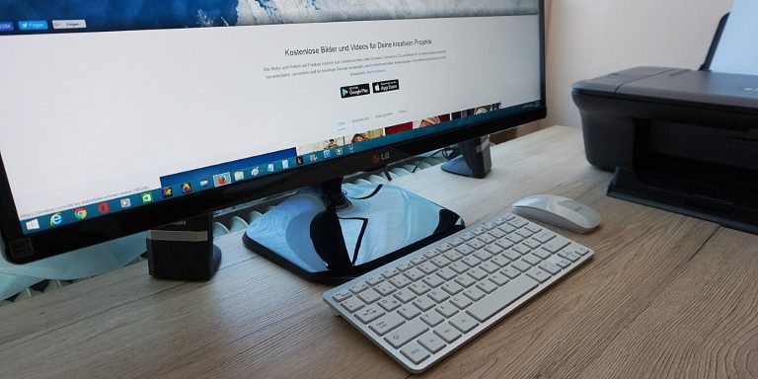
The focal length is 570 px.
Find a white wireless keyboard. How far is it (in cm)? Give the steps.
Position in the image: (454, 288)
Opposite edges: (355, 326), (590, 249)
Apparent size = sqrt((590 - 355)^2 + (326 - 249)^2) = 247 px
True size ≈ 23.4 cm
Depth = focal length * true size / apparent size = 570 * 23.4 / 247 = 54.0 cm
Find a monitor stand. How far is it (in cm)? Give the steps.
Position in the image: (347, 229)
Opposite edges: (245, 241), (460, 217)
Apparent size = sqrt((460 - 245)^2 + (241 - 217)^2) = 216 px
True size ≈ 25.4 cm
Depth = focal length * true size / apparent size = 570 * 25.4 / 216 = 67.0 cm
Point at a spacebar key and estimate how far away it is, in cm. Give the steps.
Position in the image: (501, 298)
Opposite edges: (472, 316), (533, 279)
Apparent size = sqrt((533 - 472)^2 + (316 - 279)^2) = 71 px
True size ≈ 6.6 cm
Depth = focal length * true size / apparent size = 570 * 6.6 / 71 = 53.0 cm
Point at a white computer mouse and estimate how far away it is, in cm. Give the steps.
Position in the image: (559, 212)
Opposite edges: (514, 202), (599, 221)
Apparent size = sqrt((599 - 514)^2 + (221 - 202)^2) = 87 px
True size ≈ 10.7 cm
Depth = focal length * true size / apparent size = 570 * 10.7 / 87 = 70.1 cm
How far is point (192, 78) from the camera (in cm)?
49.9
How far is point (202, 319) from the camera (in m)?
0.540
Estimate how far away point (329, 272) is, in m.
0.584
